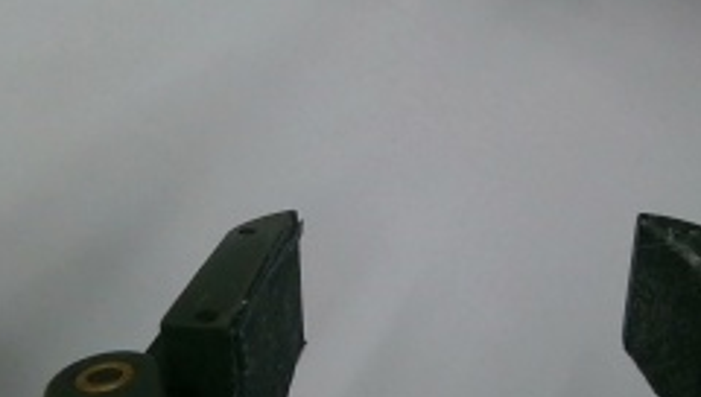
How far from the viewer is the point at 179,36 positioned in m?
0.229

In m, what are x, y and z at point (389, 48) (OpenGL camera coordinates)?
(0.015, 0.056, -0.242)

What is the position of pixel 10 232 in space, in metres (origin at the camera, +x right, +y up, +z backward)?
(-0.094, -0.010, -0.185)

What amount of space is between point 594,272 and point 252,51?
5.57 inches

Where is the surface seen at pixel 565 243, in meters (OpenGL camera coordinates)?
(0.074, -0.016, -0.212)

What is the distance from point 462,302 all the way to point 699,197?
0.109 metres

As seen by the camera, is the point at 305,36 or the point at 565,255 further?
the point at 305,36

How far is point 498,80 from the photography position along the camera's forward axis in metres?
0.244

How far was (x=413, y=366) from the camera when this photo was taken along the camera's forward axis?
7.18 inches

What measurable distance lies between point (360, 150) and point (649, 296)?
0.134 m

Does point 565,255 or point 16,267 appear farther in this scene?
point 565,255

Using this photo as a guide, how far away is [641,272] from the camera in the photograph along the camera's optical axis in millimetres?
98

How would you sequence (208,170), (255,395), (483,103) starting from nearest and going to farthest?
(255,395) → (208,170) → (483,103)

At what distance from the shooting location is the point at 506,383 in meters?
0.184

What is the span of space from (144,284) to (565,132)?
0.157 meters

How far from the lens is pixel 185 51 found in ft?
0.743

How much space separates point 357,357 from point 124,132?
10.1cm

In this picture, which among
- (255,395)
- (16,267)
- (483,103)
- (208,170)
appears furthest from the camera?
(483,103)

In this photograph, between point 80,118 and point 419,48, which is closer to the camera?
point 80,118

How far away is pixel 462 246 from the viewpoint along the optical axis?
0.205 m

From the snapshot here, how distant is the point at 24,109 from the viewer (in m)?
0.205

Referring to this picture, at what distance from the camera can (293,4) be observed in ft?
0.805

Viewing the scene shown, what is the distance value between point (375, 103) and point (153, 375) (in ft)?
0.555
